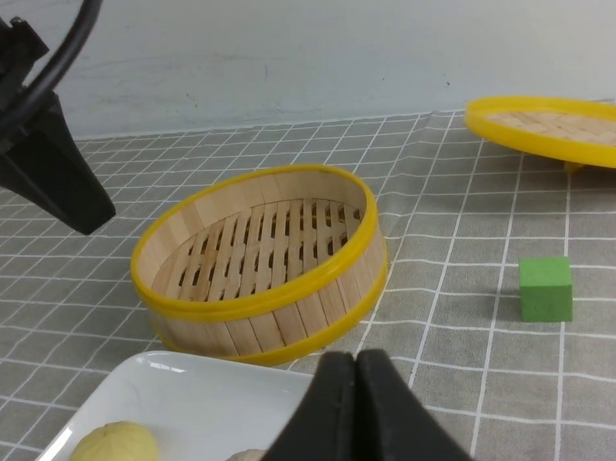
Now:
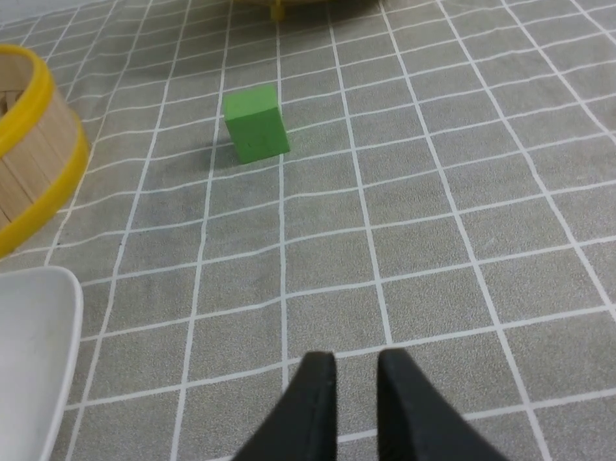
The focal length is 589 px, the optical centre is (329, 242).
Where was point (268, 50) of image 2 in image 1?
[557, 203]
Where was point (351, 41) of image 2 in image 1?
out of view
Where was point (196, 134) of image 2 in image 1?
[482, 277]
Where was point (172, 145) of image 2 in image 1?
[459, 283]
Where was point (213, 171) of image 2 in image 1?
[495, 322]
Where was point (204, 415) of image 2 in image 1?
out of view
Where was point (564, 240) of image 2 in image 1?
out of view
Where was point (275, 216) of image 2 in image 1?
[554, 390]
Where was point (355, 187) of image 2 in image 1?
out of view
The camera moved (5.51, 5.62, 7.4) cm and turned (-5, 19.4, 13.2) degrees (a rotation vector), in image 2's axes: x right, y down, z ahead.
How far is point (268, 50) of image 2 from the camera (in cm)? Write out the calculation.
In image 1: (557, 203)
Lens distortion: small
Without the rotation = (557, 203) rotated by (5, -19.4, -13.2) degrees = (330, 129)
Shift in y = 129 - 50 = 79 px
Pixels from centre = 129 - 242 = -113 px
Depth = (focal length * move down - pixels from centre * move ahead) / shift = (589 * 5.62 - (-113) * 7.4) / 79 = (3310.18 - (-836.2)) / 79 = 4146.38 / 79 = 52.5 cm
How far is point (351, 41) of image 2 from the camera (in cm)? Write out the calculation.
In image 1: out of view, so can't triangulate
Depth by eye ~ 50.5 cm
